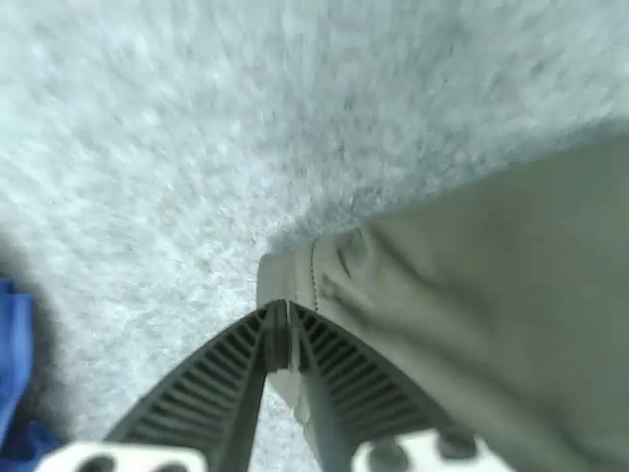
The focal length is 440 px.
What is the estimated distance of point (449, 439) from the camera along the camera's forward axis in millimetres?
76

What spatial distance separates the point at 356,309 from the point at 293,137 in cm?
7.4

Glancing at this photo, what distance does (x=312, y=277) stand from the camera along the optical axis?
0.176 meters

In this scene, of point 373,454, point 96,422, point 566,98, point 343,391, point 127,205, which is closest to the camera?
point 373,454

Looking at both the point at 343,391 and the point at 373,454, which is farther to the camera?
the point at 343,391

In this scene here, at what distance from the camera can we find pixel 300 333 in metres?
0.118

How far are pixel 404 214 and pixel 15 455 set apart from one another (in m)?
0.194

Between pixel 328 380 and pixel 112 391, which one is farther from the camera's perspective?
pixel 112 391

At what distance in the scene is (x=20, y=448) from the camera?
0.192 m

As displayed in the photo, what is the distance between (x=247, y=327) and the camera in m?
0.118

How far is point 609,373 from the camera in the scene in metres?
0.171

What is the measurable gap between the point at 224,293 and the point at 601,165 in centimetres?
16.1

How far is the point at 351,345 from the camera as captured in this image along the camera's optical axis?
0.361ft

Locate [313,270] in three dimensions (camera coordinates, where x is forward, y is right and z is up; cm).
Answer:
(17.6, 0.0, -1.3)

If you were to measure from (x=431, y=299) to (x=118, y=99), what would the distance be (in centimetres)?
15.1

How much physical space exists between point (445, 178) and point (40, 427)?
21.4 centimetres

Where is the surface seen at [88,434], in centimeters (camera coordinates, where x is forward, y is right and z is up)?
(21.1, -10.6, -9.3)

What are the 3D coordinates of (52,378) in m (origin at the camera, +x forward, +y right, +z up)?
(0.207, -0.121, -0.065)

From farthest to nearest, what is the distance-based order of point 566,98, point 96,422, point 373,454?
point 96,422, point 566,98, point 373,454

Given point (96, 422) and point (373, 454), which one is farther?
point (96, 422)

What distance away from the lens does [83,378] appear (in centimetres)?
20.6

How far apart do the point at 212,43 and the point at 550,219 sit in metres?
0.148

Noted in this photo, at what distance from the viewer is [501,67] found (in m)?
0.169
